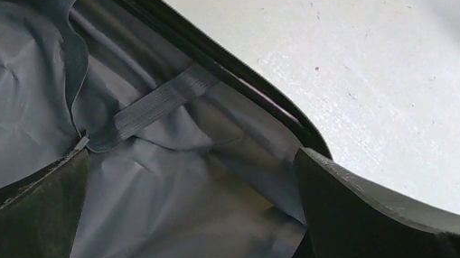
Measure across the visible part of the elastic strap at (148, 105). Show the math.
True size ~ 2.2 cm
Edge pixels: (143, 97), (157, 120)
Size in pixels = sqrt((157 - 143)**2 + (120 - 97)**2) = 27 px
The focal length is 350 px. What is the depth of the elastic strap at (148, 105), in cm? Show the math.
Distance from the camera = focal length * true size / size in pixels = 350 * 2.2 / 27 = 28.5 cm
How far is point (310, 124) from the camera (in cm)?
24.1
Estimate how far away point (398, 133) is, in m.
0.397
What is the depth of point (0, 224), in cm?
8.8
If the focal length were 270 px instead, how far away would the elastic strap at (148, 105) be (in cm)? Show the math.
Distance from the camera = focal length * true size / size in pixels = 270 * 2.2 / 27 = 22.0 cm
